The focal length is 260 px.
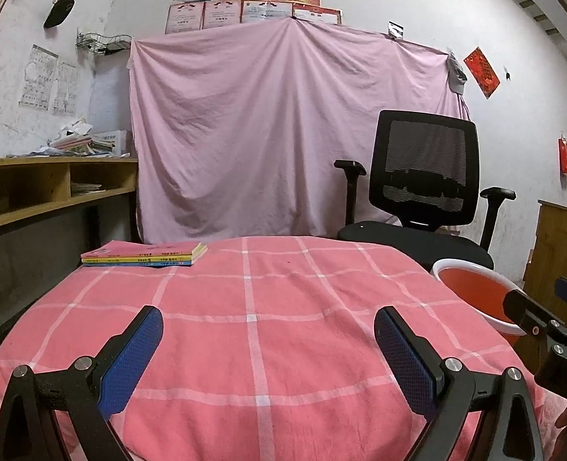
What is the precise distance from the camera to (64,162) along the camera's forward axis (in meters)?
0.520

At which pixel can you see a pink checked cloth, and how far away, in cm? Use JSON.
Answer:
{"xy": [265, 309], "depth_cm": 26.7}

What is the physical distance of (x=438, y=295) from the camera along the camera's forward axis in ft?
0.996

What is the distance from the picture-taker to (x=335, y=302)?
0.927ft

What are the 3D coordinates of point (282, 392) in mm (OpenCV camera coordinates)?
(1, 118, 163)

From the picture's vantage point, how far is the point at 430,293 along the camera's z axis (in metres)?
0.309

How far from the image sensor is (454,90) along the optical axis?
117.8 cm

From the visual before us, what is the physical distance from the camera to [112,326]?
0.645ft

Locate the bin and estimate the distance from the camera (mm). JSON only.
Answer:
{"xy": [475, 288], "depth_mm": 496}

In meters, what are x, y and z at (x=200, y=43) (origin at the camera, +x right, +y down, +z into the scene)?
(-0.394, -0.938, 0.991)

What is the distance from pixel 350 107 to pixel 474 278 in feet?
3.244

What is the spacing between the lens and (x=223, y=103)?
1.087m

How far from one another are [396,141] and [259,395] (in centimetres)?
106.0

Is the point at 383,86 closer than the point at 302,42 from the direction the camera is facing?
No

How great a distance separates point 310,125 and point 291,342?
1.104m

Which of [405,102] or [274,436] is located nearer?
[274,436]

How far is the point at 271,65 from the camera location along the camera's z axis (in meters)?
1.072

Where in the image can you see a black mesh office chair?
[420, 204]

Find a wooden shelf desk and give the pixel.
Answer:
[12, 191]

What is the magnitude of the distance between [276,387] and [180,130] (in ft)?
3.900

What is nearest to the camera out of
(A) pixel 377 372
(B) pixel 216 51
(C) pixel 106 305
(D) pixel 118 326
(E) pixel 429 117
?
(A) pixel 377 372
